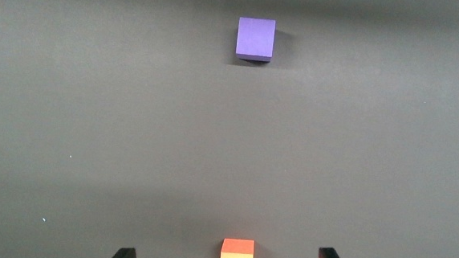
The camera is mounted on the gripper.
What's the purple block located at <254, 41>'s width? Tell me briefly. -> 2.3 in, roughly.
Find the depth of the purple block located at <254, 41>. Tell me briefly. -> 20.5 in, roughly.
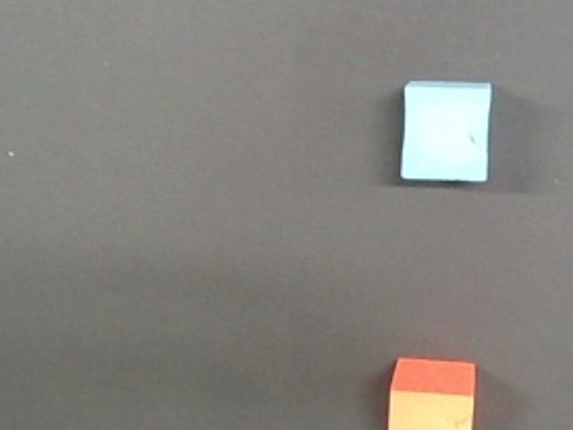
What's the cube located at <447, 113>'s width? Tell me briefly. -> 2.2 in, roughly.
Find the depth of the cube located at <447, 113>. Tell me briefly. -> 21.7 in, roughly.
